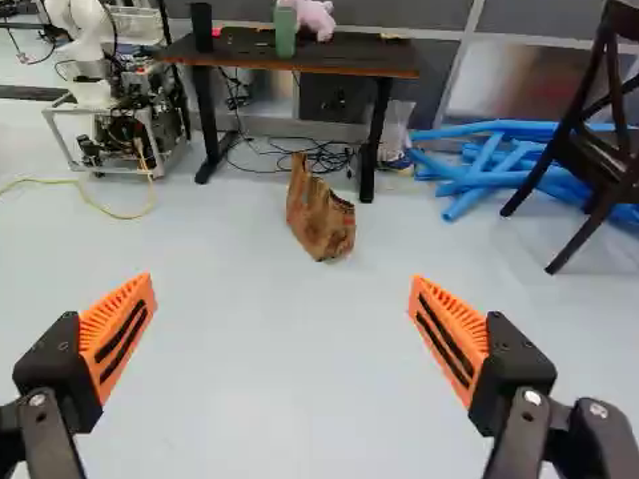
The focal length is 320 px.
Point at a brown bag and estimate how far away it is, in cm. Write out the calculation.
Location: (320, 212)
Edges: (289, 184), (350, 251)
Size in the image = √((350 − 289)² + (251 − 184)²) = 91 px
True size ≈ 38.4 cm
Distance = focal length × true size ÷ size in the image = 320 × 38.4 ÷ 91 = 135.0 cm
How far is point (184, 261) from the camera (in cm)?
132.7
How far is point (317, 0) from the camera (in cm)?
161.6
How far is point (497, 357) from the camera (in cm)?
11.7
